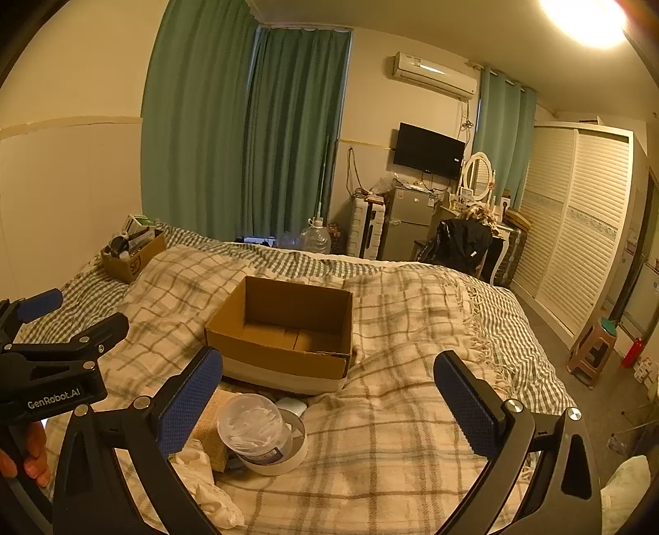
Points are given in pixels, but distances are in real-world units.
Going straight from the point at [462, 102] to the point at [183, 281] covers 2941 mm.
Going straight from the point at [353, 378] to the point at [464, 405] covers 348 mm.
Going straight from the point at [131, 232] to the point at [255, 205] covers 1999 mm.
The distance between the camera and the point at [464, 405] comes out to 75 mm.
